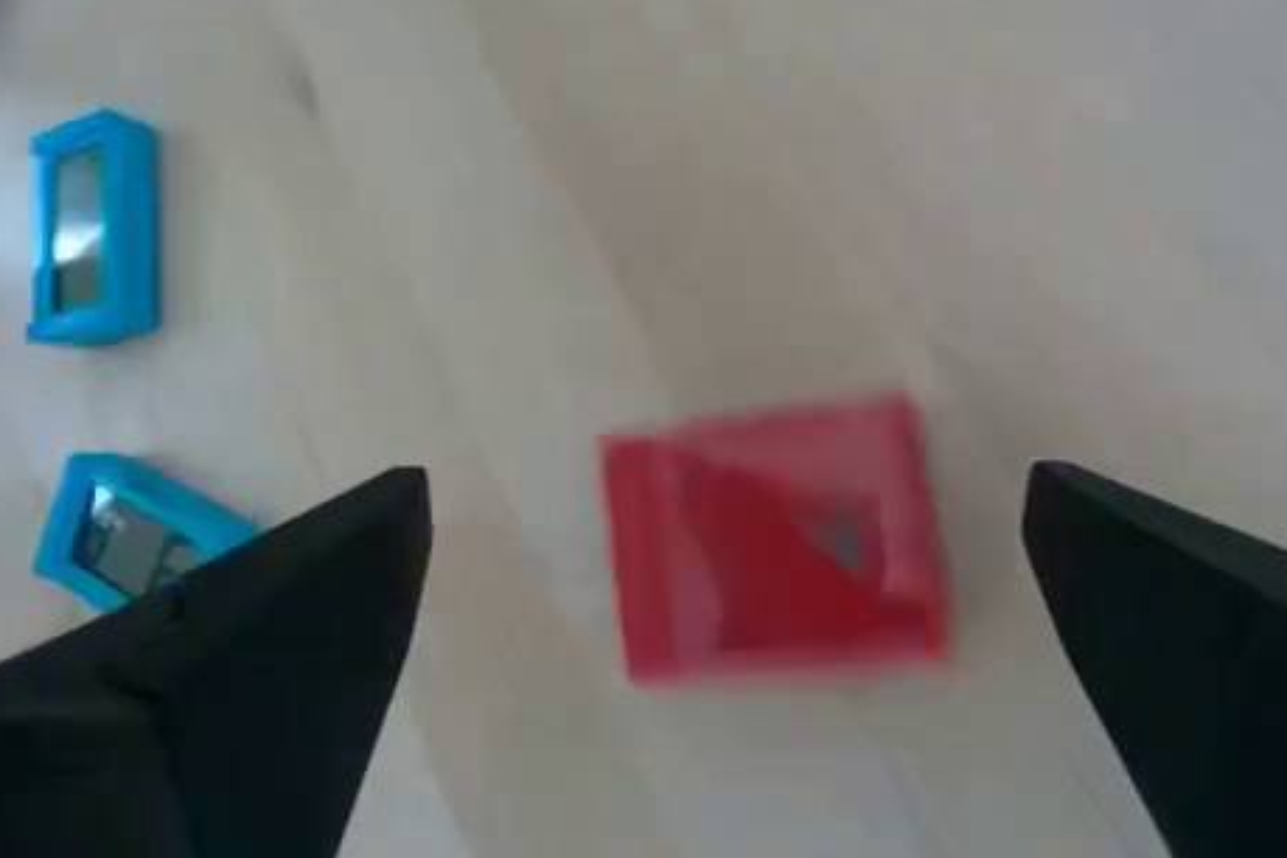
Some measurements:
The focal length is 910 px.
open gripper how much for the red block? Tell me briefly.
Answer: It measures about 5.6 cm.
Along the viewing direction, how far away is the red block? Tell me briefly.
Answer: Roughly 15.3 cm.
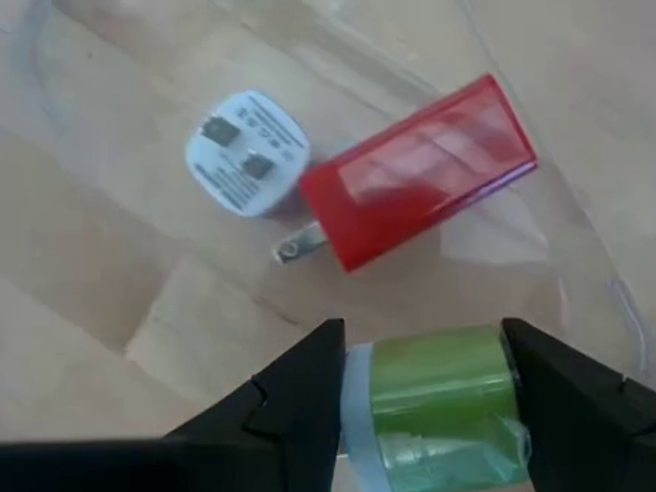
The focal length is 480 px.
Along the viewing direction, how far away is the red block? Tell me briefly.
Answer: Roughly 11.7 cm.
